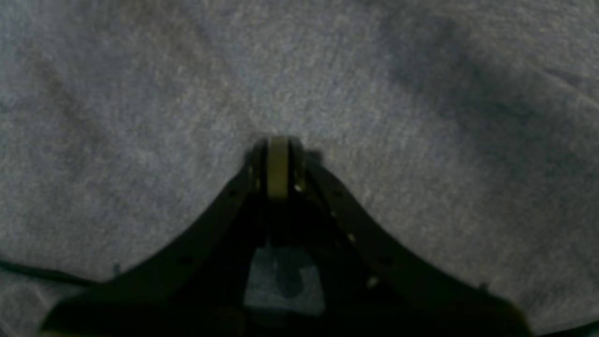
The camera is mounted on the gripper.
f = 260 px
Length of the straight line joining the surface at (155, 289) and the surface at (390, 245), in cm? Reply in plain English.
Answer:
Going straight from the surface at (155, 289) to the surface at (390, 245) covers 5.2 centimetres.
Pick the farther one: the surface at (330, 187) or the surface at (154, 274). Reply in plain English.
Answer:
In this photo, of the surface at (330, 187) and the surface at (154, 274), the more distant one is the surface at (330, 187).
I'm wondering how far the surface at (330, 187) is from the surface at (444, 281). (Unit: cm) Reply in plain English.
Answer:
distance from the surface at (444, 281) to the surface at (330, 187) is roughly 4.3 centimetres
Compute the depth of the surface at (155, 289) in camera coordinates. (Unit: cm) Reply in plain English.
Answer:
From where the picture was taken, the surface at (155, 289) is about 4.9 centimetres away.
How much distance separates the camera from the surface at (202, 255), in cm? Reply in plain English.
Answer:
The surface at (202, 255) is at a depth of 5.8 centimetres.
